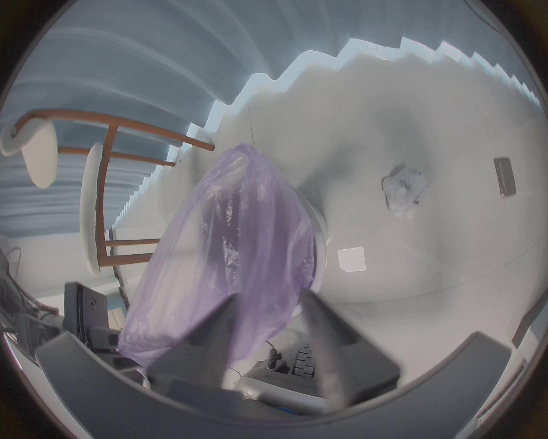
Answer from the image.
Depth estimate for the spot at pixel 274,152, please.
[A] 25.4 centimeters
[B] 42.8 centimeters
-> [B]
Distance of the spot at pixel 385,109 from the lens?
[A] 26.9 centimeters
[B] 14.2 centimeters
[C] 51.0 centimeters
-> [A]
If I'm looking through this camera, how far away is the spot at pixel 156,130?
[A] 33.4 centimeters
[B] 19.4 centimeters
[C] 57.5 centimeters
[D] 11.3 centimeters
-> [A]
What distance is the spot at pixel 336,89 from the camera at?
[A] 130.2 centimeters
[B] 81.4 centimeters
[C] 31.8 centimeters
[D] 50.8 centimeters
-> [C]
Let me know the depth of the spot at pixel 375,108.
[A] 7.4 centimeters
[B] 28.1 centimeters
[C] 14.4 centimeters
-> [B]
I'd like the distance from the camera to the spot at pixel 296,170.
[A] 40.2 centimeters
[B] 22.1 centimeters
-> [A]
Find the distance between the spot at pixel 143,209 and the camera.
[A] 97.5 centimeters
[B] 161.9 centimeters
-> [A]
